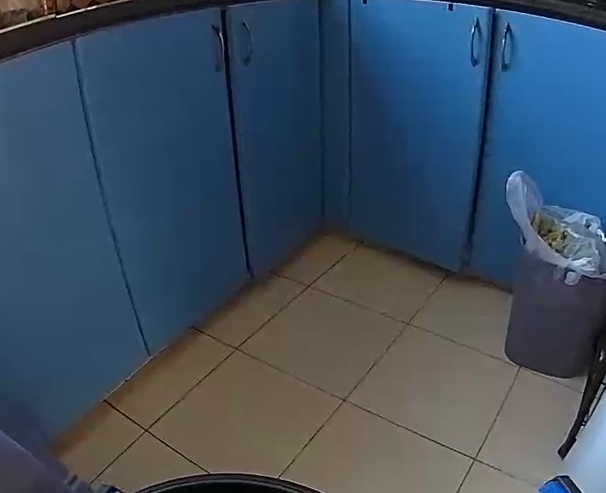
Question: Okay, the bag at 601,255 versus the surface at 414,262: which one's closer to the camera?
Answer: The bag at 601,255

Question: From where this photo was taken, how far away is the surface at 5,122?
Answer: About 668 mm

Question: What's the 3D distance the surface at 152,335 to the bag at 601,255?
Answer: About 972 mm

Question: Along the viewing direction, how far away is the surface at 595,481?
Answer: About 542 mm

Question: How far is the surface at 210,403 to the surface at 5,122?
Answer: About 688 mm

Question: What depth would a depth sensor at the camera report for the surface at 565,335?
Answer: About 956 mm

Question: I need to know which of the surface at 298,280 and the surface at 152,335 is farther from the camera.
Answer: The surface at 298,280

